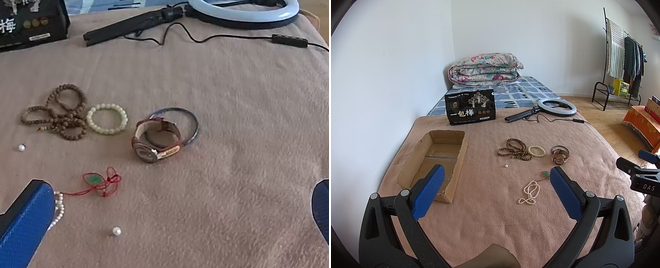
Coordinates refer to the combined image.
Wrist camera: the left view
[request] What is the depth value of the red-corded green pendant near (101, 179)? Round it. Answer in a sentence.
[reply] The red-corded green pendant near (101, 179) lies at roughly 35cm from the camera.
[request] If I'm looking through this camera, how far away is the point at (216, 187)? Round it. Answer in a sentence.
[reply] The point at (216, 187) has a depth from the camera of 33cm.
[request] how far away is the point at (47, 112) from the camera in this shot
Round it. Answer in a sentence.
[reply] From the lens, the point at (47, 112) is about 44cm away.
